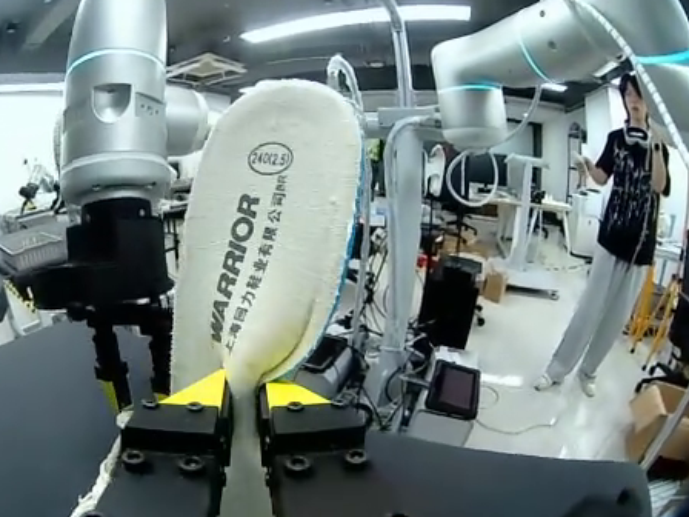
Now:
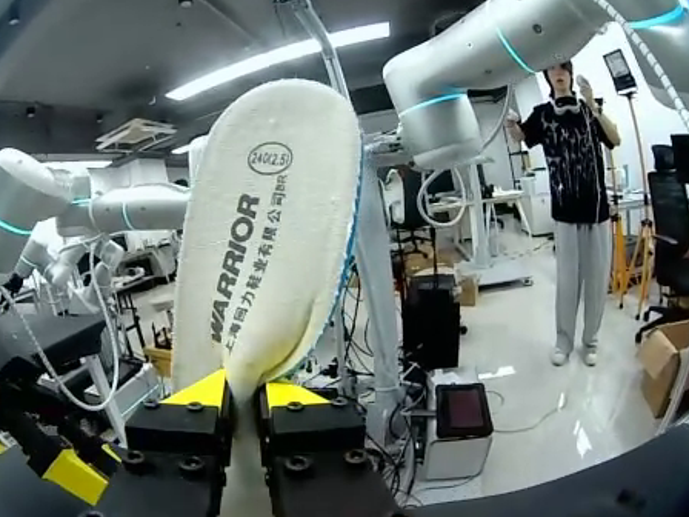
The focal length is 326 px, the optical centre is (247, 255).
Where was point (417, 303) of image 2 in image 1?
[440, 280]
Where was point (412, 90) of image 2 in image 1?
[452, 74]
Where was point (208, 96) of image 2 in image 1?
[283, 42]
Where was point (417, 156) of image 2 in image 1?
[445, 131]
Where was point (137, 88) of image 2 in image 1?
[213, 24]
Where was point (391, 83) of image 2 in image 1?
[436, 65]
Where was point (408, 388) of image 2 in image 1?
[411, 355]
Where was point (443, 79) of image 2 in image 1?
[477, 70]
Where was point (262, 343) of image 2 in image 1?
moved
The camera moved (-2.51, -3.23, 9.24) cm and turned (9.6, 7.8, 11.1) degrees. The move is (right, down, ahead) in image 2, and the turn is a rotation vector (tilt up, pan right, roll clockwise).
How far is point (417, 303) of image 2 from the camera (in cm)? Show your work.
Match in image 1: (440, 280)
Lens distortion: too large to triangulate
Estimated depth: about 125.3 cm
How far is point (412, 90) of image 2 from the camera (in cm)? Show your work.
Match in image 1: (452, 74)
Lens distortion: too large to triangulate
Estimated depth: about 38.2 cm
